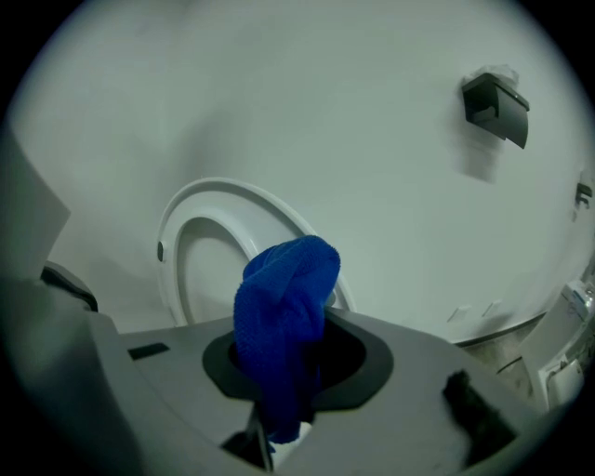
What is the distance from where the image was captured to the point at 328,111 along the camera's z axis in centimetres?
24.1

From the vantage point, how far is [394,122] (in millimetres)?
212

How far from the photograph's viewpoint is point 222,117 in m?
0.31

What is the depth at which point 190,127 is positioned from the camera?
344 millimetres

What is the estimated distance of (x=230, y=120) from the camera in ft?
0.98
